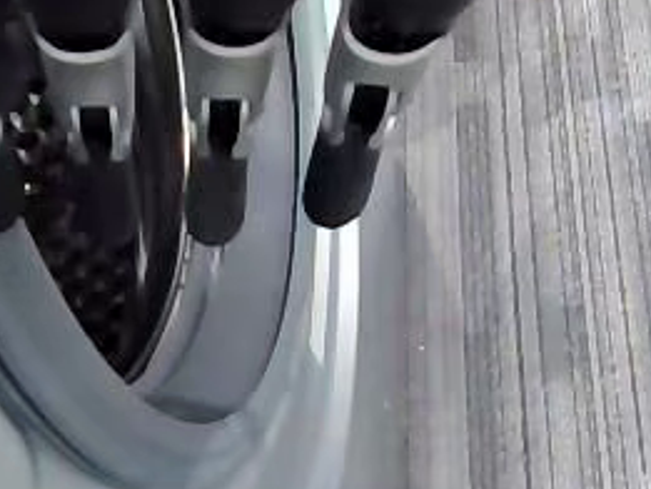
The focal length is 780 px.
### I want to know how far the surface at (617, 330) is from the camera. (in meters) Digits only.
0.584

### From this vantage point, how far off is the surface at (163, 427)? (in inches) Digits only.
9.6

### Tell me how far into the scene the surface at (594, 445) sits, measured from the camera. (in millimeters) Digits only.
546

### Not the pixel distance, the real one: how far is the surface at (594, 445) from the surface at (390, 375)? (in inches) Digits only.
5.6

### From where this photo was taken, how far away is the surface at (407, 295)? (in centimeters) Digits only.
64.5

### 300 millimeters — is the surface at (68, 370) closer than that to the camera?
Yes.

